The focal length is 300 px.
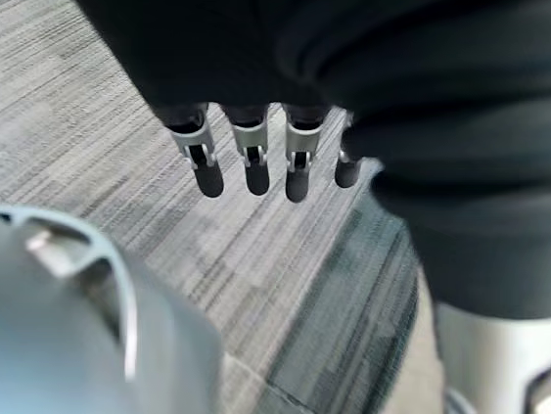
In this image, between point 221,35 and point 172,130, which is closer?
point 221,35

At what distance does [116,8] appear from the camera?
0.217ft

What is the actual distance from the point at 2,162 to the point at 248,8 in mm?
575

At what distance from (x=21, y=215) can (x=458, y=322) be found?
20.0 centimetres

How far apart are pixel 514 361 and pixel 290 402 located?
1.617 feet

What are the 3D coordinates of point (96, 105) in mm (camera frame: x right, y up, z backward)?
(-320, 181, -540)

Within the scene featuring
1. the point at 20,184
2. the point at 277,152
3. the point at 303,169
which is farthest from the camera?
the point at 277,152

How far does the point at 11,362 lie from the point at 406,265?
631 mm

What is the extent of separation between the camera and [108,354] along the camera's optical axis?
13.1 centimetres

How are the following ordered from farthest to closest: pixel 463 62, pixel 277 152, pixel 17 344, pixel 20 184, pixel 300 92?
pixel 277 152 > pixel 20 184 > pixel 17 344 > pixel 300 92 > pixel 463 62

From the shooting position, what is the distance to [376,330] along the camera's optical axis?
0.549 metres

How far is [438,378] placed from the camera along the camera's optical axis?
0.380 m

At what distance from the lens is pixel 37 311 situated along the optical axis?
0.395 ft

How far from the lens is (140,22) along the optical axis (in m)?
0.069

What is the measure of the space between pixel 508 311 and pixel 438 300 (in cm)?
1.4

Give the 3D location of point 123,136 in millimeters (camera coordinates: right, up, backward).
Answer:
(-270, 125, -535)

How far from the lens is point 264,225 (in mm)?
560

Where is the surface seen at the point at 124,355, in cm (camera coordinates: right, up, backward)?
(-7.2, -7.2, -14.0)

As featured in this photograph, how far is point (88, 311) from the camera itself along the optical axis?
0.137m

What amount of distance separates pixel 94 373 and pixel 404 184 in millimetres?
139

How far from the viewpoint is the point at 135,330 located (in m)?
0.150

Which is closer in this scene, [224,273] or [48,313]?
[48,313]

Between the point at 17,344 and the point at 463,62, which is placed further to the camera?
the point at 17,344
